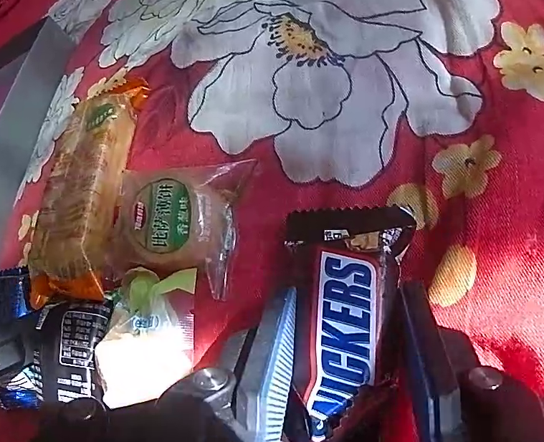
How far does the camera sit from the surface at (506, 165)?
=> 118 mm
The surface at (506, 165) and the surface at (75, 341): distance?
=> 161 mm
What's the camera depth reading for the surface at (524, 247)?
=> 106 mm
